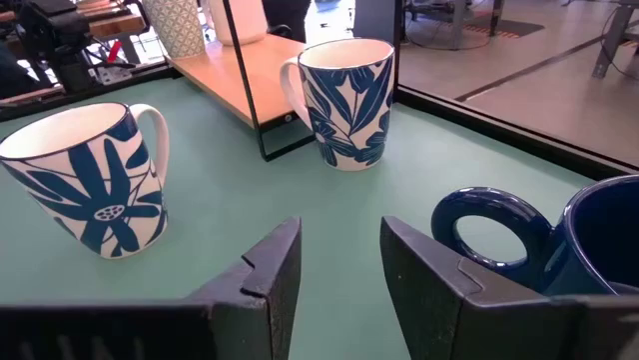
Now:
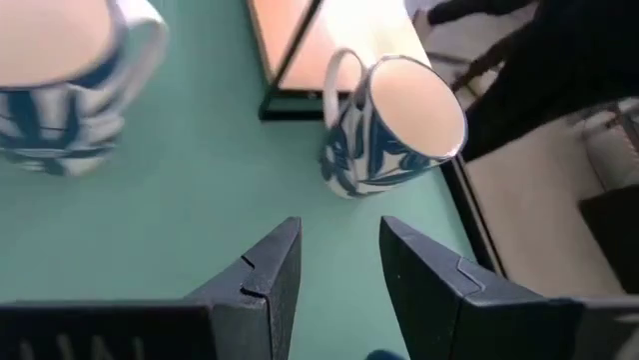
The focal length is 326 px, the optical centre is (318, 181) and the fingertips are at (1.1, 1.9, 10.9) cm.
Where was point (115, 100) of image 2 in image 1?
[145, 158]
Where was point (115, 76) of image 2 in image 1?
[134, 135]
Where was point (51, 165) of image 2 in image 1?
[122, 233]
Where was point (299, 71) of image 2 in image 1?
[265, 104]
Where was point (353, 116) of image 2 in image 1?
[306, 88]
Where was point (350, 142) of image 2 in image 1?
[319, 108]
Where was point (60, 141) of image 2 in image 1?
[117, 195]
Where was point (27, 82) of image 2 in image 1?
[81, 142]
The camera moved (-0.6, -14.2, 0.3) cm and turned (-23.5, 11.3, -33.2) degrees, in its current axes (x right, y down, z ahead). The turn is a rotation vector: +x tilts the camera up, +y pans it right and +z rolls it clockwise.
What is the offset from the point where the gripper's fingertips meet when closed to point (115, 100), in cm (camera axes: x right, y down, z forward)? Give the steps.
Match in image 1: (145, 158)
Lens distortion: small
Corrected for the turn = (145, 158) rotated by (23.5, -11.3, 33.2) degrees = (110, -154)
Shift in y = -154 - 100 = -254 px
Pixels from centre = -154 - 181 = -335 px
Depth = (focal length * move down - pixels from centre * move ahead) / shift = (326 * (-14.2) - (-335) * 0.3) / (-254) = (-4629.2 - (-100.5)) / (-254) = -4528.7 / (-254) = 17.8 cm
Right of the camera = (x - centre x) * depth / focal length = (115 - 318) * 17.8 / 326 = -11.1 cm
Down from the camera = (y - centre y) * depth / focal length = (100 - 181) * 17.8 / 326 = -4.4 cm
From the fingertips = (right, down, depth) - fingertips = (-11.1, -4.4, 17.8) - (1.1, 1.9, 10.9) = (-12.2, -6.3, 6.9) cm
Would the fingertips close on that exact spot? no
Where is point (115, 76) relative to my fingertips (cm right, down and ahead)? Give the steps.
Match in image 1: (134, 135)
Lens distortion: small
Corrected for the turn = (134, 135) rotated by (23.5, -11.3, 33.2) degrees = (106, -203)
Shift in y = -203 - 76 = -279 px
Pixels from centre = -203 - 181 = -384 px
Depth = (focal length * move down - pixels from centre * move ahead) / shift = (326 * (-14.2) - (-384) * 0.3) / (-279) = (-4629.2 - (-115.2)) / (-279) = -4514 / (-279) = 16.2 cm
Right of the camera = (x - centre x) * depth / focal length = (115 - 318) * 16.2 / 326 = -10.1 cm
Down from the camera = (y - centre y) * depth / focal length = (76 - 181) * 16.2 / 326 = -5.2 cm
From the fingertips = (right, down, depth) - fingertips = (-10.1, -5.2, 16.2) - (1.1, 1.9, 10.9) = (-11.2, -7.1, 5.3) cm
Would the fingertips close on that exact spot? no
